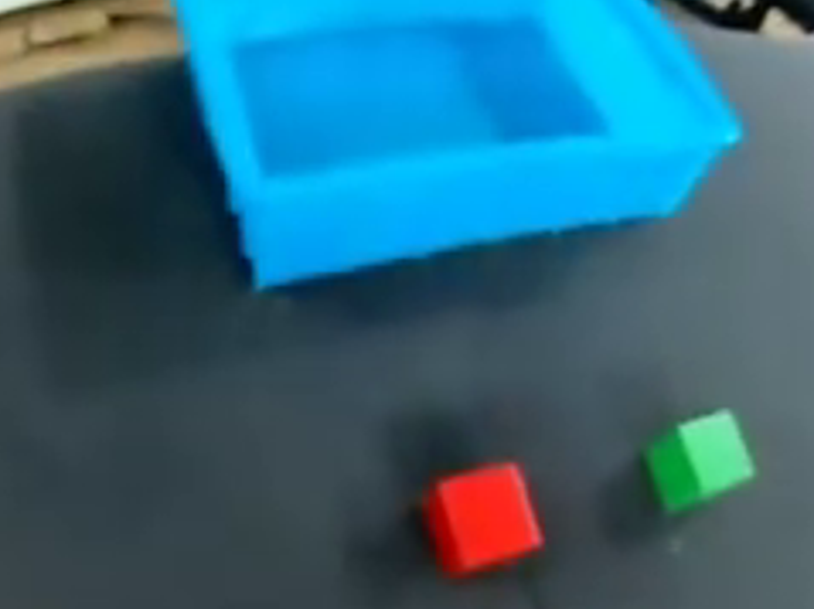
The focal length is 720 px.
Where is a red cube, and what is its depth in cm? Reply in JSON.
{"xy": [478, 508], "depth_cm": 24.1}
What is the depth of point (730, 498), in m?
0.279
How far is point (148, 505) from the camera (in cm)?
26.1
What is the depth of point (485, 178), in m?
0.262
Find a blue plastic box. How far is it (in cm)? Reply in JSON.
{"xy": [420, 83], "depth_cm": 34.7}
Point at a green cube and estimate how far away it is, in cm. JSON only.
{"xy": [699, 457], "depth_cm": 25.3}
